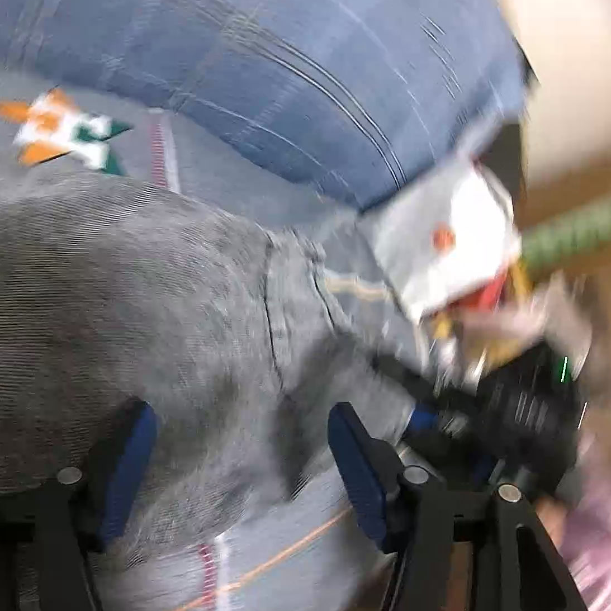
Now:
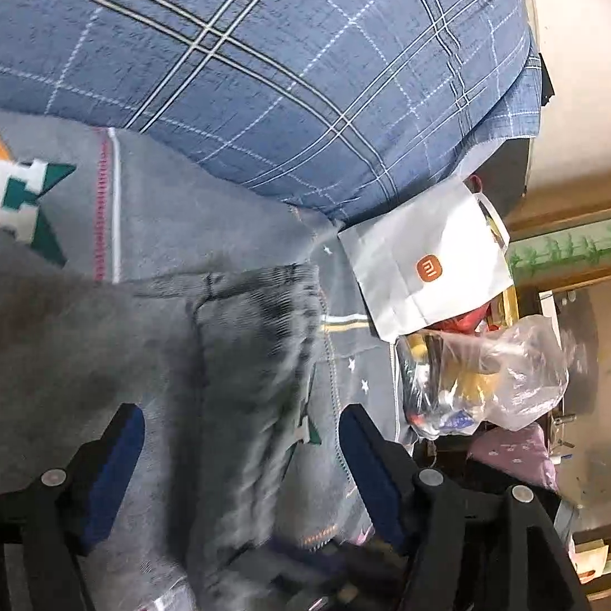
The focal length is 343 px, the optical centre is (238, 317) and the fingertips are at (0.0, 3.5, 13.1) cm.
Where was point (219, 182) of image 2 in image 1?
[249, 162]
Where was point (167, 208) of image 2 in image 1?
[211, 168]
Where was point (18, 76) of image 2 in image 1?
[79, 51]
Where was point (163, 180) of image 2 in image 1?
[205, 149]
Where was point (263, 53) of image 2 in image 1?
[283, 41]
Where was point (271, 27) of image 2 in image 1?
[289, 19]
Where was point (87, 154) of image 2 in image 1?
[142, 119]
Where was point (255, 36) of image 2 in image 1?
[277, 27]
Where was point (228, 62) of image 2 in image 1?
[255, 49]
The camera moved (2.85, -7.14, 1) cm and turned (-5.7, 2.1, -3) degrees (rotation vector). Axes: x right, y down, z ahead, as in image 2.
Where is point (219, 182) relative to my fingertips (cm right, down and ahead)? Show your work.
In image 1: (249, 162)
Lens distortion: too large to triangulate
Depth by eye ≈ 31.0 cm
Right of the camera ≈ -1.8 cm
Down from the camera ≈ -12.9 cm
From the fingertips = (right, down, depth) − fingertips = (-1.8, -12.9, 31.0) − (0.0, 3.5, 13.1) = (-1.8, -16.4, 17.9) cm
Between the fingers? no
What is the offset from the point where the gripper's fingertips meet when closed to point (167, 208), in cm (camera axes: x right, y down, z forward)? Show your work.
In image 1: (211, 168)
Lens distortion: too large to triangulate
Depth by eye ≈ 24.2 cm
Right of the camera ≈ -5.3 cm
Down from the camera ≈ -8.1 cm
From the fingertips = (right, down, depth) − fingertips = (-5.3, -8.1, 24.2) − (0.0, 3.5, 13.1) = (-5.3, -11.6, 11.1) cm
Between the fingers? no
